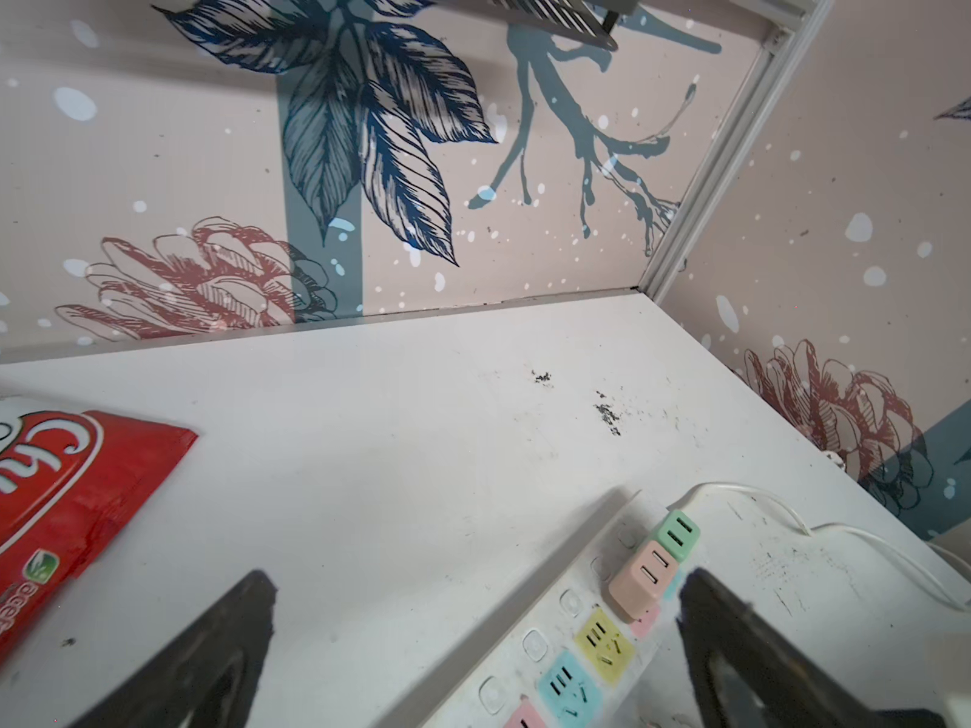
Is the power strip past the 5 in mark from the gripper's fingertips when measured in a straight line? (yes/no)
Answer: yes
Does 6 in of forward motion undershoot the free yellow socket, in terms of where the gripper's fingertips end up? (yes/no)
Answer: no
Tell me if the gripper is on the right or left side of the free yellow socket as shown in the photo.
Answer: left
